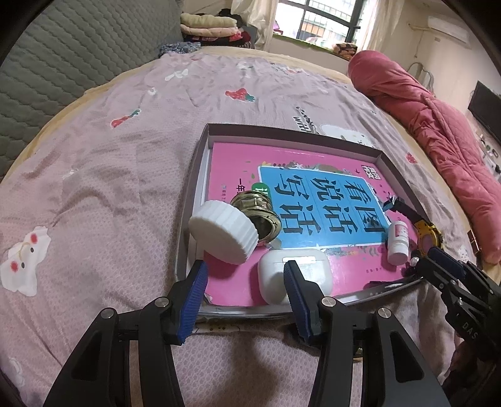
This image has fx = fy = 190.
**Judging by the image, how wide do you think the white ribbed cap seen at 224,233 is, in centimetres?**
Around 4.6 centimetres across.

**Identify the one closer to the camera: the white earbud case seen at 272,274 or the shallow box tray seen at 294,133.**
That would be the white earbud case.

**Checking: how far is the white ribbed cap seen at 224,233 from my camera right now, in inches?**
4.6 inches, roughly.

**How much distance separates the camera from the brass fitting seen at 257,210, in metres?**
Depth: 0.142 metres.

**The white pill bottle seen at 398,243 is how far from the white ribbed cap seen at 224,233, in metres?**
About 0.183 metres apart.

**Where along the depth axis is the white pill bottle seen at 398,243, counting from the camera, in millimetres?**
Its depth is about 161 millimetres.

